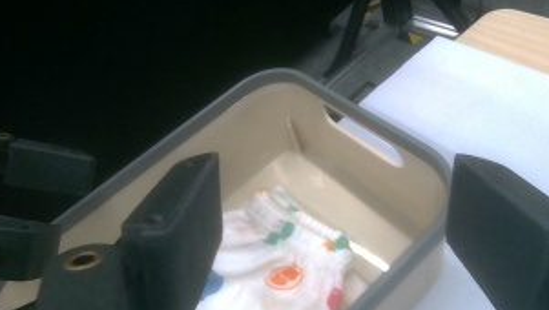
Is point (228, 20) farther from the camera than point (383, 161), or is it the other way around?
point (228, 20)

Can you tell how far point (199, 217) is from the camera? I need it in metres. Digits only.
0.084

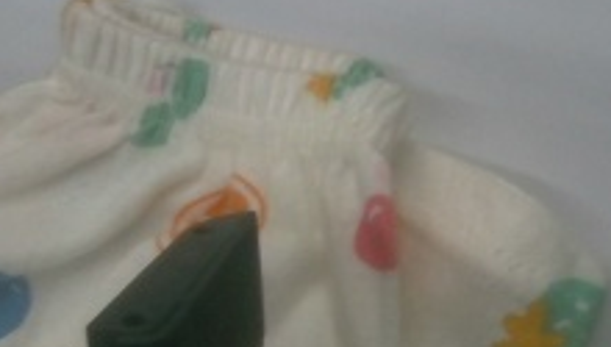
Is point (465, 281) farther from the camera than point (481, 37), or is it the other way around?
point (481, 37)

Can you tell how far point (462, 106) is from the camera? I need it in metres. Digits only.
0.141

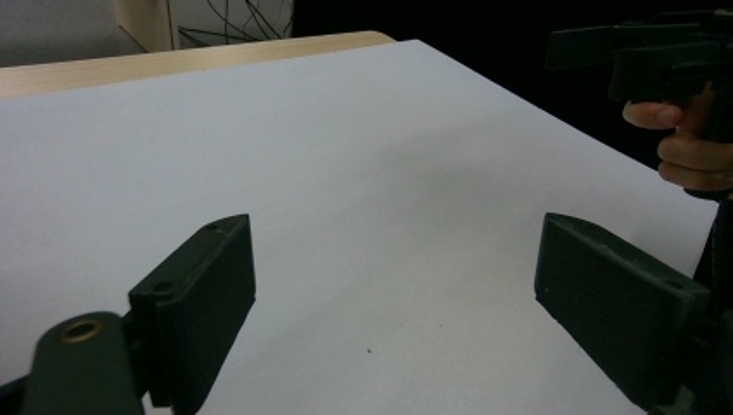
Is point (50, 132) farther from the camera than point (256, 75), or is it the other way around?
point (256, 75)

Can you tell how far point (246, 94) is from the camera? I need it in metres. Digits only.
0.415

